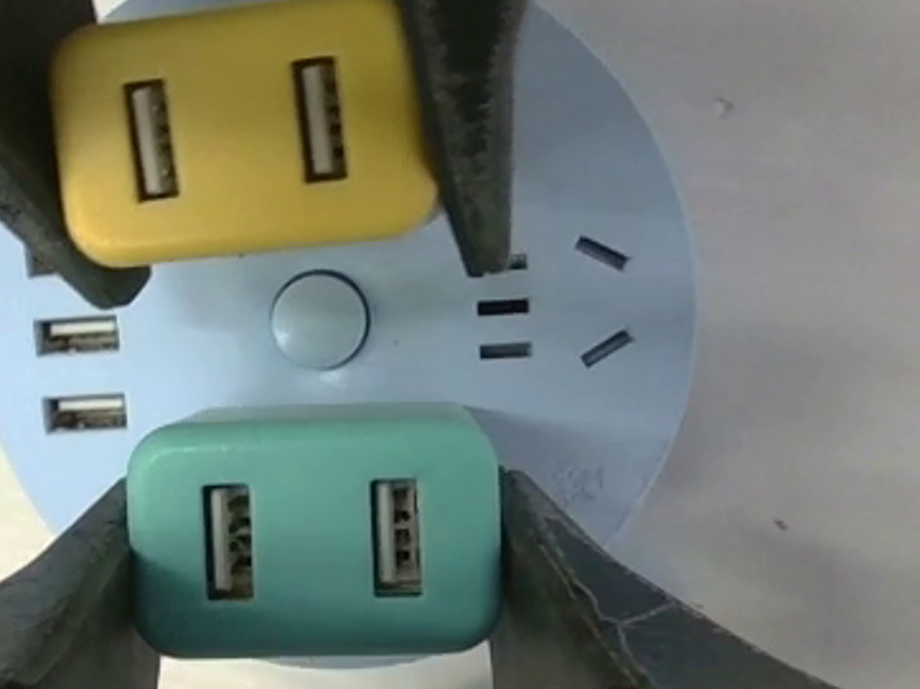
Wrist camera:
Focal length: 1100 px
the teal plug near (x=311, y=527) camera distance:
11.6 centimeters
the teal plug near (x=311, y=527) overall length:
3.9 centimeters
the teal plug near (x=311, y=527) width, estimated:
2.6 centimeters
